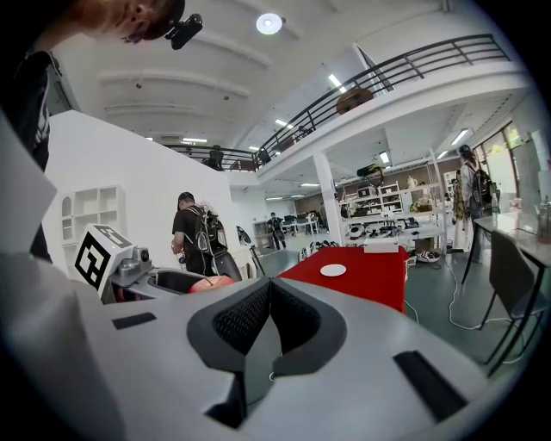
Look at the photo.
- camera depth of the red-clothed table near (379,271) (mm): 558
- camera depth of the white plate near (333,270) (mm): 735
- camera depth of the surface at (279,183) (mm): 5251
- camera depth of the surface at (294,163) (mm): 3239
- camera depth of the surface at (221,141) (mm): 6121
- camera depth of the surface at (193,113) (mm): 3925
